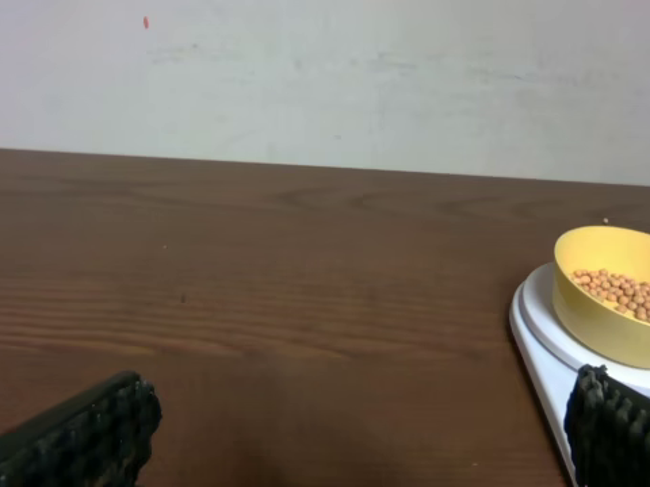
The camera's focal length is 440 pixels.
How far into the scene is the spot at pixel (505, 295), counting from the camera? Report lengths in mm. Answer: Approx. 386 mm
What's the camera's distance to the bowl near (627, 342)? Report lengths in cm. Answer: Approx. 25.4 cm
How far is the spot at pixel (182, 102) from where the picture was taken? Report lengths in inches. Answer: Approx. 22.5 in
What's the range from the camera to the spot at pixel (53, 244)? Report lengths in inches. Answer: Approx. 16.7 in
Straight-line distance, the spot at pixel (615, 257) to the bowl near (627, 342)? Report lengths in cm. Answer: Approx. 10.1 cm
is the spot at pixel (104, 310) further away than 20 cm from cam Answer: Yep
